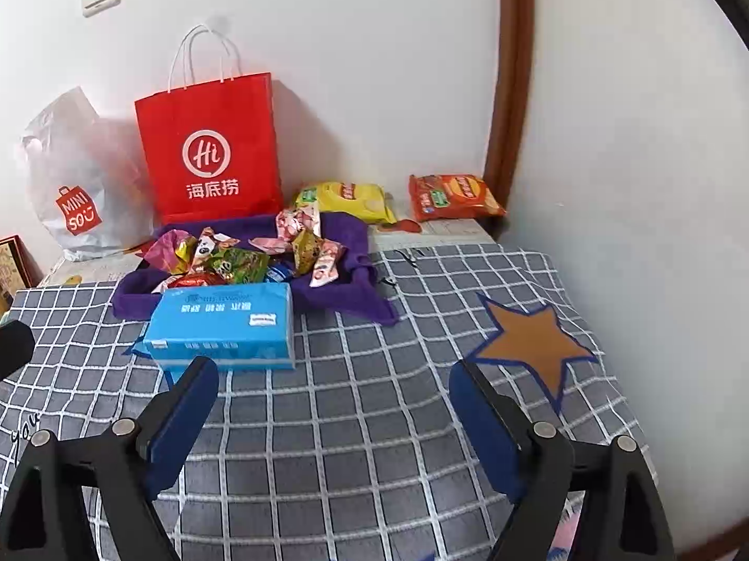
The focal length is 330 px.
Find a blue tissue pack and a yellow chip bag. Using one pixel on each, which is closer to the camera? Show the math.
Blue tissue pack: pixel (222, 325), depth ≈ 30.5 cm
Yellow chip bag: pixel (349, 197), depth ≈ 58.8 cm
Compare the depths: 30.5 < 58.8
Closer to the camera: blue tissue pack
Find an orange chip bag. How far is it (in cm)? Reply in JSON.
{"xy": [453, 197], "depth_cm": 60.4}
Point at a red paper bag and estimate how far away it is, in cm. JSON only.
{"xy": [212, 152], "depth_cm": 48.1}
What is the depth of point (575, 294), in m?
0.461
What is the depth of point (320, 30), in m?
0.456
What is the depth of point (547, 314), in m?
0.379
